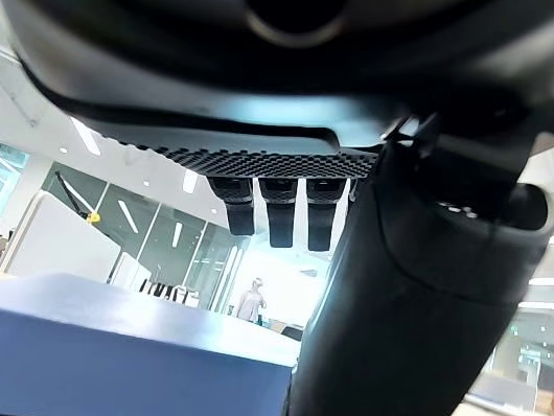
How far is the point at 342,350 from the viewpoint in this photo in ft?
0.258

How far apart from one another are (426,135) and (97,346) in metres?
0.157

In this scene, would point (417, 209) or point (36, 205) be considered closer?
point (417, 209)

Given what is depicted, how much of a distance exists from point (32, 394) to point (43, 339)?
2.3 centimetres

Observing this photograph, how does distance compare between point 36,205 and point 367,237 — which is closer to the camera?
point 367,237

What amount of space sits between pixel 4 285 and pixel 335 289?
0.632 feet

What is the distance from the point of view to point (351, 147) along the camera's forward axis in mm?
79

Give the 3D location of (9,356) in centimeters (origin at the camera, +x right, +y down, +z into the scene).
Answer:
(-10.8, 6.1, 13.5)

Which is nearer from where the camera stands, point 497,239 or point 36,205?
point 497,239

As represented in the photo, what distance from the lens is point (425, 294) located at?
2.67 inches

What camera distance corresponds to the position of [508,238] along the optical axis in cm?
5.9

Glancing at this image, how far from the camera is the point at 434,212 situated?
0.204 feet

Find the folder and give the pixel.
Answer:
(116, 354)

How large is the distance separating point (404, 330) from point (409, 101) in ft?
0.166

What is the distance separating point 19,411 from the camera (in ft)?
0.436

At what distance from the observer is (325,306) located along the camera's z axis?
8.6cm

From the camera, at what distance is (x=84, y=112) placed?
0.067 metres

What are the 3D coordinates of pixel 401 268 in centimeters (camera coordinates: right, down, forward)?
(2.8, 1.4, 6.9)
